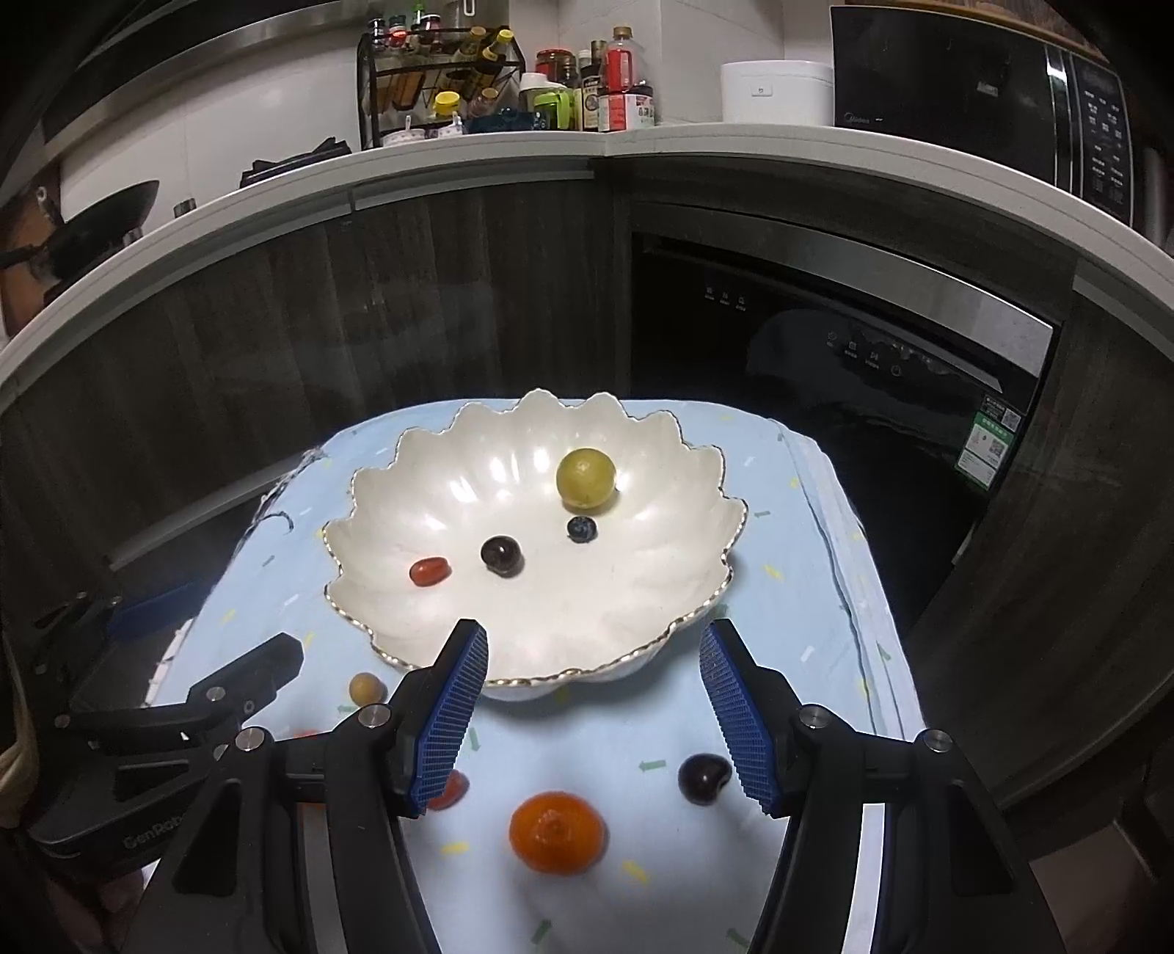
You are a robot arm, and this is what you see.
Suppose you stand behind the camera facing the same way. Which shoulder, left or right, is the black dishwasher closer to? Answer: right
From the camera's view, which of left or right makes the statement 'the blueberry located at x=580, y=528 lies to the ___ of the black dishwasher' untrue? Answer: right
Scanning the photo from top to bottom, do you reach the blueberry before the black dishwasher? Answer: no
